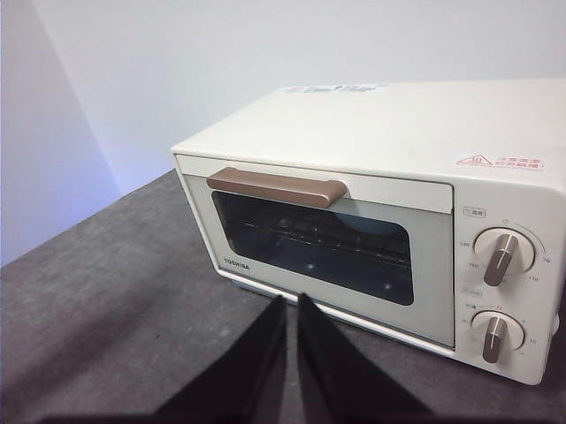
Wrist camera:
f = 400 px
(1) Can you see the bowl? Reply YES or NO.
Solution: NO.
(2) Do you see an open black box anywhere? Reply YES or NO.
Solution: NO.
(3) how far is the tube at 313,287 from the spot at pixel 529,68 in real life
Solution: I can't tell, because I don't see any tube.
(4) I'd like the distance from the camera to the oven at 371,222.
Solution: Approx. 0.318 metres.
